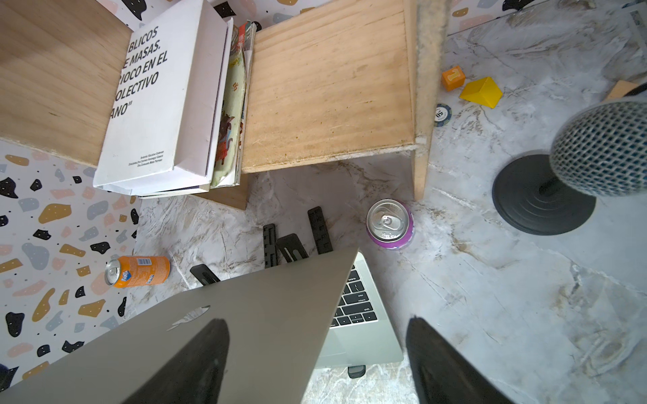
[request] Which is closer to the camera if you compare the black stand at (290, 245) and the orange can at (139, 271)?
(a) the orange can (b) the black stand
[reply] b
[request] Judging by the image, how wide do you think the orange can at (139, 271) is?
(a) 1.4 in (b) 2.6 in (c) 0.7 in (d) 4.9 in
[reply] b
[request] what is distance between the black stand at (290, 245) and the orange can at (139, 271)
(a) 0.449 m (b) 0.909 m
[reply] a
